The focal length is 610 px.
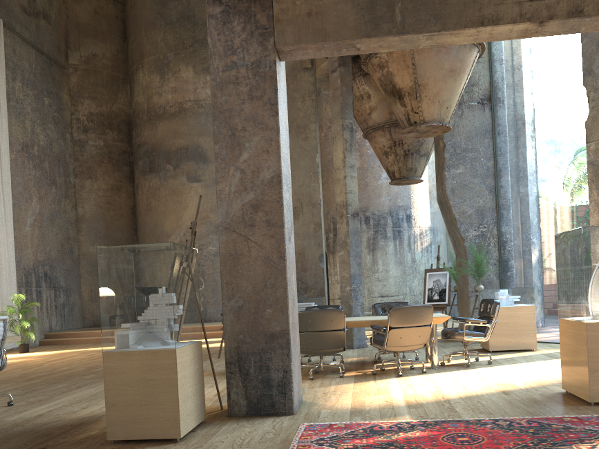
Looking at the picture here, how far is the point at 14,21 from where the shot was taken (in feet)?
57.9

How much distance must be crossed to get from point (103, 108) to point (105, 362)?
58.8 ft

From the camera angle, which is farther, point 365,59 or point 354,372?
point 365,59

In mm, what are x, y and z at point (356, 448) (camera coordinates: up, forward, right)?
(-1535, 4023, 395)

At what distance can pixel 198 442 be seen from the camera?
4.48 meters

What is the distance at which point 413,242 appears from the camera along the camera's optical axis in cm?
1899

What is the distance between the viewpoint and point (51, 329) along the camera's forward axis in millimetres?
17727

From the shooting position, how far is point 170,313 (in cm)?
2897

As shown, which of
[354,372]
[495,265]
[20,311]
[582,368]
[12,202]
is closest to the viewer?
[582,368]

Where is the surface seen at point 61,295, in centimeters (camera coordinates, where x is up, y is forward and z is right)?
(-220, 1852, -732)

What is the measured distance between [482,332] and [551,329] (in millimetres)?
20217

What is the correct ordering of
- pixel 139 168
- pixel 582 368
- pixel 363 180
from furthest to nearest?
pixel 139 168 → pixel 363 180 → pixel 582 368

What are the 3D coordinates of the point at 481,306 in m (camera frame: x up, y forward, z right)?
(-1.16, 8.57, 2.59)

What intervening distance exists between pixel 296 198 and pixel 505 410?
8.04 m

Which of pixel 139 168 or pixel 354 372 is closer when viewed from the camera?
pixel 354 372

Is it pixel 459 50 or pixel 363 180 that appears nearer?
pixel 459 50

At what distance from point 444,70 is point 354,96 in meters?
5.08

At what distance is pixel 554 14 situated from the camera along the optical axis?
546cm

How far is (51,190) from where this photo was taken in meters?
18.7

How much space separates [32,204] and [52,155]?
7.02 ft

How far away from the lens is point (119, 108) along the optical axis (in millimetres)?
21566

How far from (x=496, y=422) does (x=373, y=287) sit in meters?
14.0

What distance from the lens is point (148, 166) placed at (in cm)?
2028
